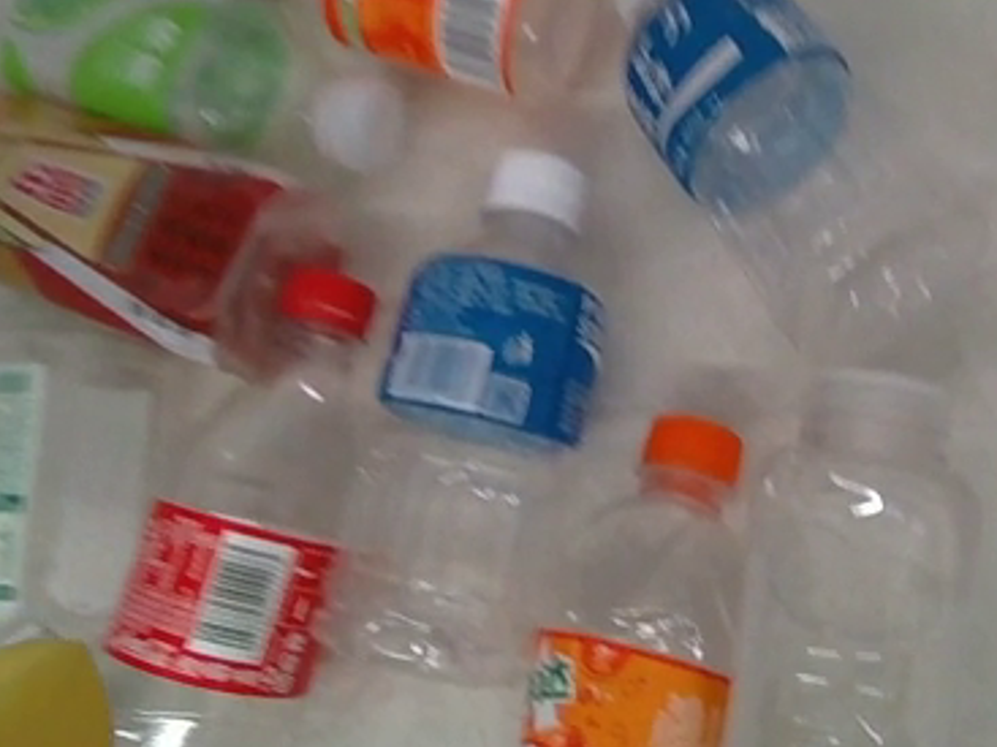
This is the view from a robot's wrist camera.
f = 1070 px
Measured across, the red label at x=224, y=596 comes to 5 cm.
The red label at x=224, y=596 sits 30 cm from the camera.
